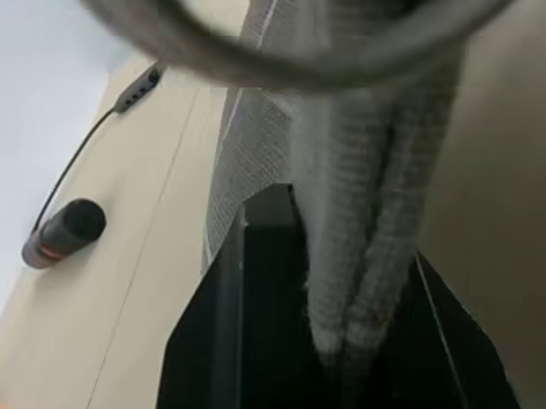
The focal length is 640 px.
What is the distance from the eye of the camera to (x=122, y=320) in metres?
0.374

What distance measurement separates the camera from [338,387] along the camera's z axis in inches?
2.42

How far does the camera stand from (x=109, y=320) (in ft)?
1.286

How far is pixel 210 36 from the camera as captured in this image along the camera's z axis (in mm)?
60

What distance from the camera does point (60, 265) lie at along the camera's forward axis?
22.94 inches

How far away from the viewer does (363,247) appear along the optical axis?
58 mm

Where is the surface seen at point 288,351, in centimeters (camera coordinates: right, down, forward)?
(0.1, 1.4, 6.0)

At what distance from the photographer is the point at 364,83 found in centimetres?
5.7

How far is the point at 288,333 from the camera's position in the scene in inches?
2.43

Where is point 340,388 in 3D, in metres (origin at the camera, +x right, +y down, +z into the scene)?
(0.006, 0.017, 0.062)

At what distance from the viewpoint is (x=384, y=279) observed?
0.060 meters
